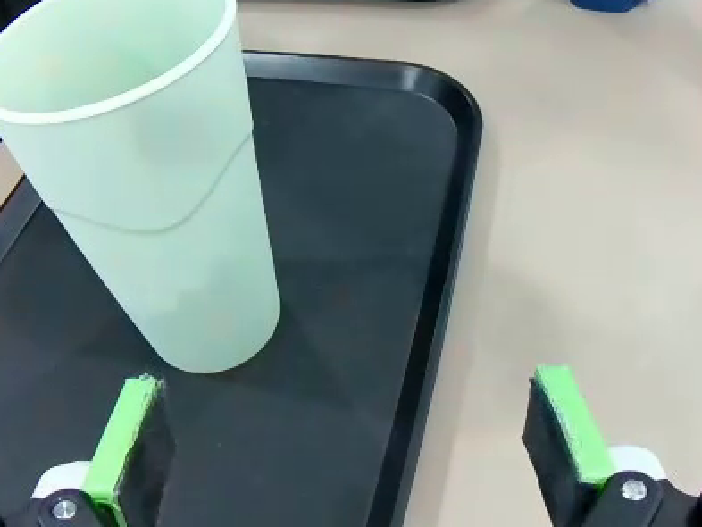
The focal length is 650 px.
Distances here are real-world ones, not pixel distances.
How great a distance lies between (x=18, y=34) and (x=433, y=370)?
20.7 centimetres

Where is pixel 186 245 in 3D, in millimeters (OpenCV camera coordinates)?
(-55, -6, 211)

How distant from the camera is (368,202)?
345 mm

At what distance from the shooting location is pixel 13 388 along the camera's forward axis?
11.39 inches

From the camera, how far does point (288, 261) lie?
1.069ft

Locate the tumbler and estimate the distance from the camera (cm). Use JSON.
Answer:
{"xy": [136, 190], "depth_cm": 18.0}

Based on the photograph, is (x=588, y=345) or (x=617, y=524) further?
(x=588, y=345)

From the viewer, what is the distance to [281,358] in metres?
0.29

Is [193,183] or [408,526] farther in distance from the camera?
[408,526]

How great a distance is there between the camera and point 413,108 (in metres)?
0.39

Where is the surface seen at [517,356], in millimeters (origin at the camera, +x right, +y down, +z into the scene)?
(75, 43, 285)

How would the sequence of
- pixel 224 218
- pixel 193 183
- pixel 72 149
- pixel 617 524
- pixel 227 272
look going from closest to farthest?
pixel 617 524 < pixel 72 149 < pixel 193 183 < pixel 224 218 < pixel 227 272

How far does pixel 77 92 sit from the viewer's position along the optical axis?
0.709 ft

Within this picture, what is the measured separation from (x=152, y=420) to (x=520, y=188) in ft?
0.88

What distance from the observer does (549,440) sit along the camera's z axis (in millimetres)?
124

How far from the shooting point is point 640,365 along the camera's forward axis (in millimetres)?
275

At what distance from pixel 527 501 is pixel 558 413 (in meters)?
0.14
